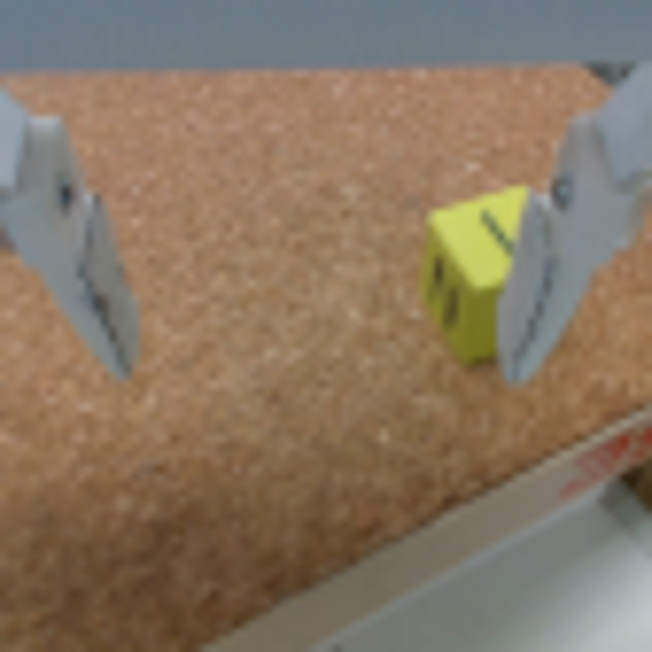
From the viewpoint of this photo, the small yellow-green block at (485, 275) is 22.7 cm away.
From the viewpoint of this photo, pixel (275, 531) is 21.4 cm away.
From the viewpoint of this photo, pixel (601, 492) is 34.0 cm away.
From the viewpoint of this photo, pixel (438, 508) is 22.0 cm away.
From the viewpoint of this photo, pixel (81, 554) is 21.1 cm away.
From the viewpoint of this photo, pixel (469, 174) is 30.3 cm away.
